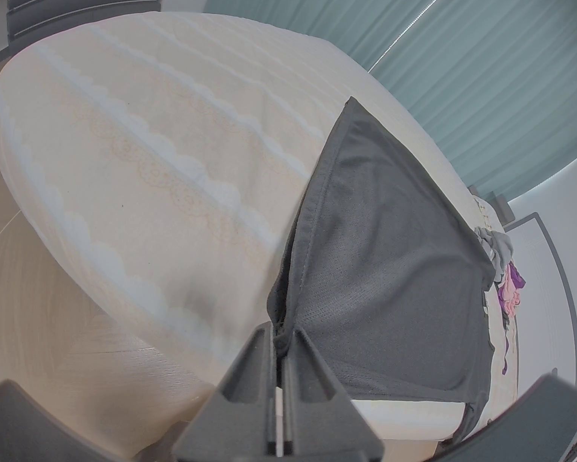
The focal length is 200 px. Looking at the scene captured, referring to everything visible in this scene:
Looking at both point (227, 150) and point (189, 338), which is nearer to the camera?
point (189, 338)

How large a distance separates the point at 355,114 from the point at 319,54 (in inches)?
16.29

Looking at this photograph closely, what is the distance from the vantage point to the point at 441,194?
1.195ft

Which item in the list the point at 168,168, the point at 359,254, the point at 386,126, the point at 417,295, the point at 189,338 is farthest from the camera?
the point at 386,126

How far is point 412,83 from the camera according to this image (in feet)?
3.553

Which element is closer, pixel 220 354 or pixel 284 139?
pixel 220 354

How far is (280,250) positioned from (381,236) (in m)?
0.124

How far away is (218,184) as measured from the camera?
0.121 m

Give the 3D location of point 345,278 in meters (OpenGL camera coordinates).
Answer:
(0.045, -0.037, -0.147)

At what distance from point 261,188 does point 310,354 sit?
0.110 metres

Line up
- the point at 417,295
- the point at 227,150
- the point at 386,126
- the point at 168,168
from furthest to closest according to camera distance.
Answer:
the point at 386,126, the point at 417,295, the point at 227,150, the point at 168,168

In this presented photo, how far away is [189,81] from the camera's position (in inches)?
5.71

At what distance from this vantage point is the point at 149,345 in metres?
0.075

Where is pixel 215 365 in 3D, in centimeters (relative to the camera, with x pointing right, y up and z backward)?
(-3.8, -7.1, -8.7)

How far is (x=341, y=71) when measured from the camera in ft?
1.652

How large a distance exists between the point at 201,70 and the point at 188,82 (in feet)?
0.119

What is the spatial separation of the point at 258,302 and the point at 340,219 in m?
0.103

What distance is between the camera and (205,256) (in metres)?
0.102

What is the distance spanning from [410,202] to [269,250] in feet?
0.837

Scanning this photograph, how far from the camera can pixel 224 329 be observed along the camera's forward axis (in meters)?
0.093

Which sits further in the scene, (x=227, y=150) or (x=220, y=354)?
(x=227, y=150)

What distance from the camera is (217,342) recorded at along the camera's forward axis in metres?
0.090

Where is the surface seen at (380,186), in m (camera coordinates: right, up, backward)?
(0.120, 0.057, -0.236)
